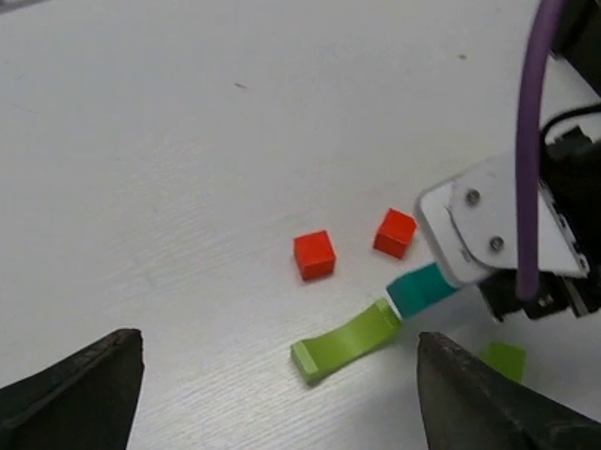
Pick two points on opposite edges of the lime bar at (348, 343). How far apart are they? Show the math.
Actual size ~ 2.5 cm
Opposite edges: (340, 328), (357, 359)
Size in pixels = sqrt((357 - 340)**2 + (359 - 328)**2) = 35 px
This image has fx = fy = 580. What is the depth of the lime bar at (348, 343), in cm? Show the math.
Distance = focal length * actual size / size in pixels = 580 * 2.5 / 35 = 41.4 cm
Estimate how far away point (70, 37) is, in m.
0.533
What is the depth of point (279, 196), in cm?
46.9
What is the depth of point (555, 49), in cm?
52.9
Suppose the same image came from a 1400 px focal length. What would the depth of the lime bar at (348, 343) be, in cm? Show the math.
Distance = focal length * actual size / size in pixels = 1400 * 2.5 / 35 = 100.0 cm
